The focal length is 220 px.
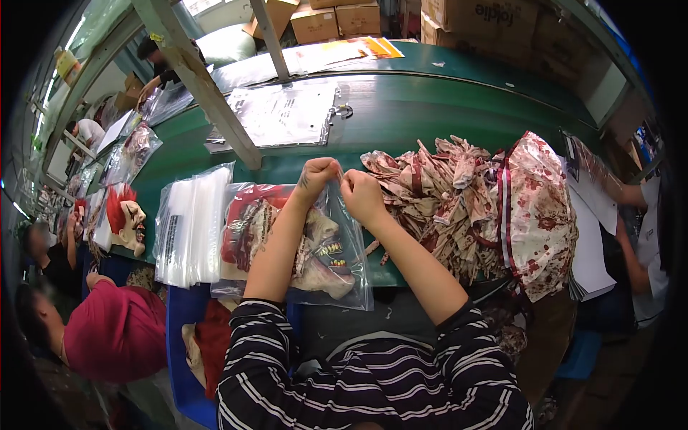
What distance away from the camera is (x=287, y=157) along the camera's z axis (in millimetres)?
597

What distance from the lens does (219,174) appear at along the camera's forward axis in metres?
0.570

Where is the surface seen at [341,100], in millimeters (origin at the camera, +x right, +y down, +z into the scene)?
(13, -400, 658)

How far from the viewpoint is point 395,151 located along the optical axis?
0.573 m

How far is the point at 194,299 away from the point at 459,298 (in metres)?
0.831

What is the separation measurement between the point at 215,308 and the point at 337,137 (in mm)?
763

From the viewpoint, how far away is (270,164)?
594 mm

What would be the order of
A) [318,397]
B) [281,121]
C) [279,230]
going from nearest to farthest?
[318,397] < [279,230] < [281,121]

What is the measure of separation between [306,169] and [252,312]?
0.980 feet

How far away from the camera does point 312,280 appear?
44.4cm

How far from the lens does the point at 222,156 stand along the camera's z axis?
643mm

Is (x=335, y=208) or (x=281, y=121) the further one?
(x=281, y=121)

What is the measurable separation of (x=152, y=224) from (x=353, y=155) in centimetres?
72.6

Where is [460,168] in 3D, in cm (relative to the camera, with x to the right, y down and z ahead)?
(22.9, -9.8, 35.8)

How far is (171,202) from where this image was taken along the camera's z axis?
55.8cm

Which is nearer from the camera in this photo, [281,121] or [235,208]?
[235,208]

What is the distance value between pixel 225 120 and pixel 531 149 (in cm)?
74.8

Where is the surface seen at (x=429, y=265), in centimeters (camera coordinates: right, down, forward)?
(15.7, 7.8, 35.1)

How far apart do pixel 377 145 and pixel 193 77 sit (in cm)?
48.8

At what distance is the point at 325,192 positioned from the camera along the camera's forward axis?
50.3cm

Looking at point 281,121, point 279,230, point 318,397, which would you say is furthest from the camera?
point 281,121

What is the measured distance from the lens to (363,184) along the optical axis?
393 mm
